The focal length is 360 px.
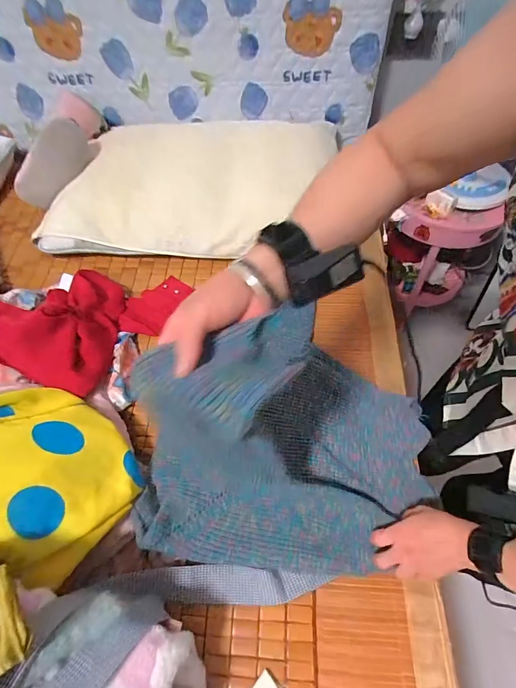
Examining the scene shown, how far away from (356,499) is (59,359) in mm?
512

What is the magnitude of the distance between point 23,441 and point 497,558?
22.55 inches

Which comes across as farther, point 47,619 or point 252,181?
point 252,181

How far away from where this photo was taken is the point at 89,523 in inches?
18.20

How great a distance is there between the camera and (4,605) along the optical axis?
328 mm

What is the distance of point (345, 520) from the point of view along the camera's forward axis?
1.700 feet

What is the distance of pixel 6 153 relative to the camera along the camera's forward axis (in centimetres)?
95.1

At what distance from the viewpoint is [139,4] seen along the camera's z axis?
2.540 ft

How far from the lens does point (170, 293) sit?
2.529ft

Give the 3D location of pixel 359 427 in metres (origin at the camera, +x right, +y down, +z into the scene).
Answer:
(0.168, 0.139, 0.601)

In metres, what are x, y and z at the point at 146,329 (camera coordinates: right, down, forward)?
(-0.224, -0.029, 0.728)

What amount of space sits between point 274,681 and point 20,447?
1.403ft

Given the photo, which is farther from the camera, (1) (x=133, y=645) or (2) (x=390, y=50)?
(2) (x=390, y=50)

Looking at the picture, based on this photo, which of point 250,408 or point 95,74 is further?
point 95,74

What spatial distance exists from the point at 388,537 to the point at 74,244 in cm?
81.2

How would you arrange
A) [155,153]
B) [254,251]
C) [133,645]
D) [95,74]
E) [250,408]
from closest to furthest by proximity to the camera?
1. [250,408]
2. [254,251]
3. [133,645]
4. [155,153]
5. [95,74]

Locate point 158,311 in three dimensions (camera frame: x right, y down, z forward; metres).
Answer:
(-0.206, -0.068, 0.749)

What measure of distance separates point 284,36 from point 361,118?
271 mm

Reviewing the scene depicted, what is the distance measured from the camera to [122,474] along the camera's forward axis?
20.61 inches

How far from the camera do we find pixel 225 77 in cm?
86.0

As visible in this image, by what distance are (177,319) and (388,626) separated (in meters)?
0.489

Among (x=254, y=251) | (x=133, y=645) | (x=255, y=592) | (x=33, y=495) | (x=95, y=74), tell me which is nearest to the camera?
(x=254, y=251)

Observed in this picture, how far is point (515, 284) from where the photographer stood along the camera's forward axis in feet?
0.796
